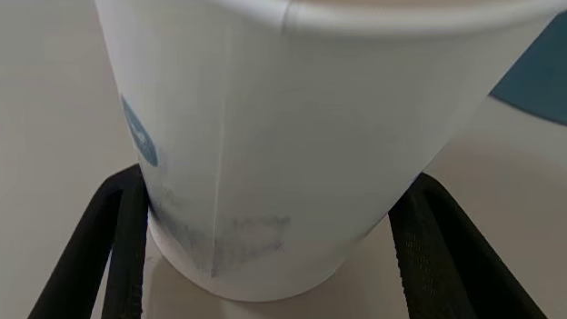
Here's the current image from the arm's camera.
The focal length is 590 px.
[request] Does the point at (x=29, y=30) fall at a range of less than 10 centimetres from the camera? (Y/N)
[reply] N
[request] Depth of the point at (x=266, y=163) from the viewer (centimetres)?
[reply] Roughly 7.7 centimetres.
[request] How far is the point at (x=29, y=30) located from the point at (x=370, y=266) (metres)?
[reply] approx 0.119 metres
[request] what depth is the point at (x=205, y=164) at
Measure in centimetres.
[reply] Close to 8.2 centimetres.
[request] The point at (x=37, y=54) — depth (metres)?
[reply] Close to 0.168 metres.
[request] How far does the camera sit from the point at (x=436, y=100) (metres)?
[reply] It's roughly 0.068 metres from the lens.
